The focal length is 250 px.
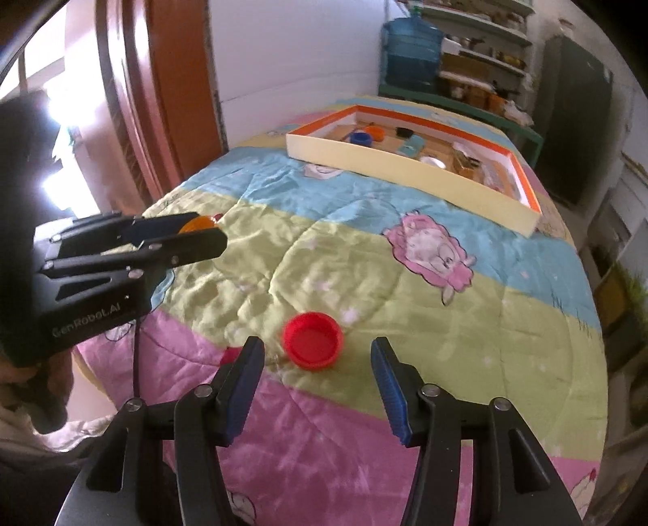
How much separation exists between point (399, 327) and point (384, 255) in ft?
0.193

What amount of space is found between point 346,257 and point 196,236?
101 millimetres

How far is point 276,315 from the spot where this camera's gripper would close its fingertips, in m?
0.035

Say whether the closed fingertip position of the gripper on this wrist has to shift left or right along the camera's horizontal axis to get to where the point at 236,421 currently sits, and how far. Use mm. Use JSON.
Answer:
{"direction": "left", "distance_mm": 30}

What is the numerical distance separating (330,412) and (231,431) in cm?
5.9

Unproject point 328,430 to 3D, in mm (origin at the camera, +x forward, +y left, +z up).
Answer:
(104, -4, -74)

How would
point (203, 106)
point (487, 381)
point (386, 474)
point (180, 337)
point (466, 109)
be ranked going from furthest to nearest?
1. point (466, 109)
2. point (203, 106)
3. point (180, 337)
4. point (487, 381)
5. point (386, 474)

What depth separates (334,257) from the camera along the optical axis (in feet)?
0.578

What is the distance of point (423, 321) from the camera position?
141 mm

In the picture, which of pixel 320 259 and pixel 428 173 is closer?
pixel 320 259

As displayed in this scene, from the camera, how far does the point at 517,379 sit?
109mm

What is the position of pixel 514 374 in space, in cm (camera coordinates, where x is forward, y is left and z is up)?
(11.2, -12.2, -6.2)

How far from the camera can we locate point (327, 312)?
0.482ft

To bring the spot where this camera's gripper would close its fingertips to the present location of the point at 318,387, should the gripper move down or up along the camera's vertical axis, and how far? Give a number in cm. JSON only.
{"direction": "down", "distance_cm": 2.0}

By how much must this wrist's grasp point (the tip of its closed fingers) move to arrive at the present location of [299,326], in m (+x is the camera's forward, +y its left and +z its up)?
(0.005, 0.012, 0.009)

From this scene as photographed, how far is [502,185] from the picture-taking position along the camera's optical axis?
225 millimetres

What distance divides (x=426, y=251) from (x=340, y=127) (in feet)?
0.938

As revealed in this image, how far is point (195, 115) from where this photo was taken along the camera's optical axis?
0.831ft

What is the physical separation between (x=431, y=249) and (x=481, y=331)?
7.5 centimetres

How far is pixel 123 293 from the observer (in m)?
0.073

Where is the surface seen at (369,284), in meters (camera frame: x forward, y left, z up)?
(0.161, -0.032, -0.005)

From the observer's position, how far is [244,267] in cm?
17.2

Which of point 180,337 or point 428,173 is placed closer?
point 180,337

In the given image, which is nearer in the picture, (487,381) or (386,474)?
(386,474)

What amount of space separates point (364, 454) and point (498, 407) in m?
0.066

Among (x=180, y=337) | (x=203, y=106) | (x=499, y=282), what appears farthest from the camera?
(x=203, y=106)

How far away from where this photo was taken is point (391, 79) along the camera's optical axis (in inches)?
34.00
